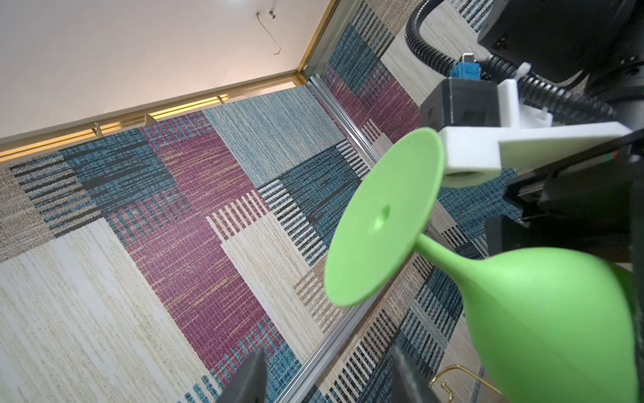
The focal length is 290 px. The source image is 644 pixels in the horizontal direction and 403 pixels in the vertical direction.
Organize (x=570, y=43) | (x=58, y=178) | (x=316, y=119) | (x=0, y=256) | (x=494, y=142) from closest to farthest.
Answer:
(x=494, y=142)
(x=570, y=43)
(x=0, y=256)
(x=58, y=178)
(x=316, y=119)

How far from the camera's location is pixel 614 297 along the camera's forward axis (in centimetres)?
10.8

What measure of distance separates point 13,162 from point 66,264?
0.18 m

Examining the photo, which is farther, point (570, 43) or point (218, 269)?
point (218, 269)

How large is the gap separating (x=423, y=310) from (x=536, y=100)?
75.5 centimetres

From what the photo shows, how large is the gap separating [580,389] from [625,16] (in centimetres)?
18.2

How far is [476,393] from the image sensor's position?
728 millimetres

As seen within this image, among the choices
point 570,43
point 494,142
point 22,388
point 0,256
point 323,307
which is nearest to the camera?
point 494,142

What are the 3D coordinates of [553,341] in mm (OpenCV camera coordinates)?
(88, 49, 106)

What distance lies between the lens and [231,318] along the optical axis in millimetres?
533

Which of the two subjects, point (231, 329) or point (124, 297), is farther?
point (231, 329)

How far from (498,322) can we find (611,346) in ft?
0.12

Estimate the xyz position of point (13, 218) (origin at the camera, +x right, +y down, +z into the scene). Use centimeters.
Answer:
(-45.4, 2.3, 43.8)

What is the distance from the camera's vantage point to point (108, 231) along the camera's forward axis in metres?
0.49

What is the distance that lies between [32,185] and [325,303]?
21.68 inches

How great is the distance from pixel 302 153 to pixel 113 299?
51.8 centimetres

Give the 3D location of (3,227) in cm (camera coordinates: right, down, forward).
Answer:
(-45.9, 3.5, 42.8)

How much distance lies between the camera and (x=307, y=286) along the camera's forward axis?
2.100 ft

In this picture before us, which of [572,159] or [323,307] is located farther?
[323,307]

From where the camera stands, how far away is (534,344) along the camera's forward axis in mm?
108

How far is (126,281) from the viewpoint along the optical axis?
47.4 cm

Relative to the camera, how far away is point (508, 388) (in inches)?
4.73

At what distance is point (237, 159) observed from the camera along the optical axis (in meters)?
0.68
